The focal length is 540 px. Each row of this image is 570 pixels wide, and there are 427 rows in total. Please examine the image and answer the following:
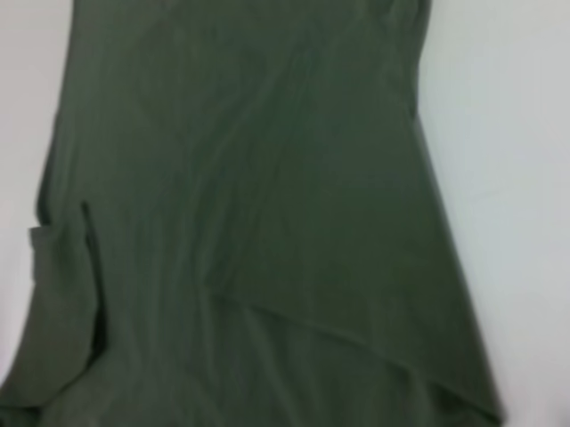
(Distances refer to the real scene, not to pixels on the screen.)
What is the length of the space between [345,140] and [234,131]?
0.116 m

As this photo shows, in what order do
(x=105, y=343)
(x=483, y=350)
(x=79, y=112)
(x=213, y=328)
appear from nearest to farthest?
(x=483, y=350), (x=213, y=328), (x=105, y=343), (x=79, y=112)

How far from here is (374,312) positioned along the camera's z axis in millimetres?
284

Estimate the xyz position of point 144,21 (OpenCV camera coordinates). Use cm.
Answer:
(-15.7, -21.0, 58.9)

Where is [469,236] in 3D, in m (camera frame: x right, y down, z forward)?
(0.087, 0.010, 0.261)

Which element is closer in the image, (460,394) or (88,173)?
(460,394)

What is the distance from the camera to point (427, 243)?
0.902 feet

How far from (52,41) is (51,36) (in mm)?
14

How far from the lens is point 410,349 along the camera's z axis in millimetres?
264

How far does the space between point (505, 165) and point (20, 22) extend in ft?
3.089

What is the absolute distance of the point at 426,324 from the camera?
0.863 ft

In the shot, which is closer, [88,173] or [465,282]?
[465,282]

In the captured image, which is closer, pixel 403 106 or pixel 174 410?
pixel 403 106

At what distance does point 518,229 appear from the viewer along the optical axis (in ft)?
0.810

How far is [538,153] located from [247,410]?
0.215m

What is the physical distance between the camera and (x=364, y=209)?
30.7cm

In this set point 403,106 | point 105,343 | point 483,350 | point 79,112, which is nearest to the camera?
point 483,350

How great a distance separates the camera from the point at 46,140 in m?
0.701

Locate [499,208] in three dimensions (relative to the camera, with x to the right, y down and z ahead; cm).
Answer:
(9.9, -0.3, 25.6)

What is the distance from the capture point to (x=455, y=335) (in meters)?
0.251

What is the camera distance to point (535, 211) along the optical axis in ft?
0.802

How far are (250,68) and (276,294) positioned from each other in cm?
19.1

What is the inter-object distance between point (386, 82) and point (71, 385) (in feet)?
1.213
